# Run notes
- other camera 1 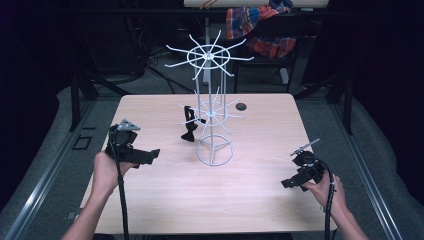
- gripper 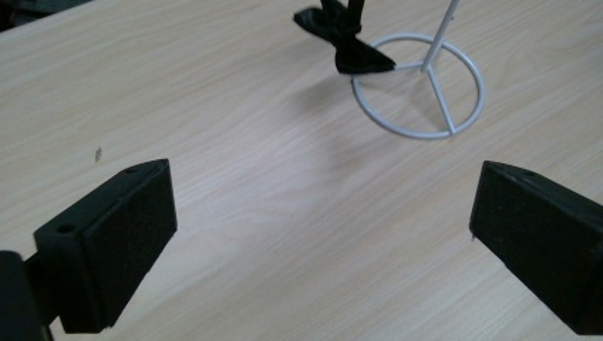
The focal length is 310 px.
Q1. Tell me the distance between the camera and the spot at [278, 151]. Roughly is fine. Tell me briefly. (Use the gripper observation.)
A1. About 300 mm from the camera.

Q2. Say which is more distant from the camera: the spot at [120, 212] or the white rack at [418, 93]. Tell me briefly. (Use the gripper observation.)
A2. Farther: the white rack at [418, 93]

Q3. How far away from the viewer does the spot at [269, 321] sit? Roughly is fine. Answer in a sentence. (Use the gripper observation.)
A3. It's 239 mm away.

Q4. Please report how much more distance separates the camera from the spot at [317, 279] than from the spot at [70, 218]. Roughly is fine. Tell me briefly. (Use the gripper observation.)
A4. 191 mm, approximately.

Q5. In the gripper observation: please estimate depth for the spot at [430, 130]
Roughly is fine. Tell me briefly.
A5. 308 mm from the camera.

